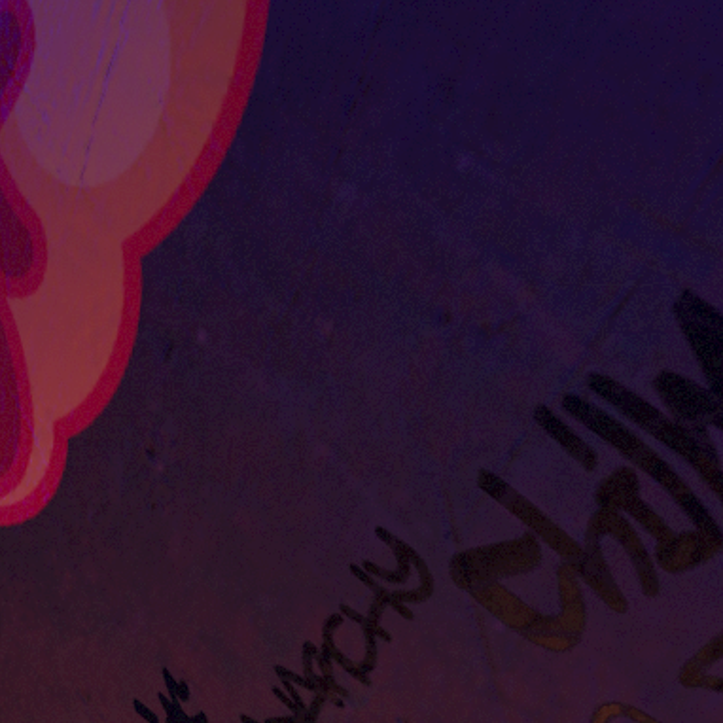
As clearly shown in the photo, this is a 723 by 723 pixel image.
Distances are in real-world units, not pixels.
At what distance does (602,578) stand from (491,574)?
31cm

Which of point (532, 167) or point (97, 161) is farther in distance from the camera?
point (97, 161)

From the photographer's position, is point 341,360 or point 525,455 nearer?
point 525,455

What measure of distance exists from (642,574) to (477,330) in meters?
0.78

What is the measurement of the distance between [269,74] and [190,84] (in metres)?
0.33

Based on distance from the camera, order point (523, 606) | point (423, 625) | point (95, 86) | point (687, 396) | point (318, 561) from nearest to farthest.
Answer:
point (687, 396) → point (523, 606) → point (423, 625) → point (318, 561) → point (95, 86)

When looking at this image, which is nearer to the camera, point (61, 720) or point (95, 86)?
point (95, 86)

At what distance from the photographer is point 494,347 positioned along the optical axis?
1711 mm

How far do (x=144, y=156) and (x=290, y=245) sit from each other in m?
0.71

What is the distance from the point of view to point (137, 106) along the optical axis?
2214 millimetres

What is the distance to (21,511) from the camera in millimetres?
2789

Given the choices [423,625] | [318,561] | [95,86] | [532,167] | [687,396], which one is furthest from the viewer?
[95,86]

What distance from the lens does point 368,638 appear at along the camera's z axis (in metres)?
2.01

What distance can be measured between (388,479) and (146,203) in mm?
1341

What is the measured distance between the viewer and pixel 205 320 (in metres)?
2.18

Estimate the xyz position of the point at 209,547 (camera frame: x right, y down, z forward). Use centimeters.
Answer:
(-58, 71, 229)

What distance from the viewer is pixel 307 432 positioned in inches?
79.9

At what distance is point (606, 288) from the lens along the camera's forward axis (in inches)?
61.6

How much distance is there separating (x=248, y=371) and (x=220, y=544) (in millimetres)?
677

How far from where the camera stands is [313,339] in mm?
1981

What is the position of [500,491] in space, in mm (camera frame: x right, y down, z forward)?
(403, 377, 1748)

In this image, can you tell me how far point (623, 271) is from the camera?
1542 mm

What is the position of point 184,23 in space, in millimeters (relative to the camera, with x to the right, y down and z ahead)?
(-603, -1149, 2080)
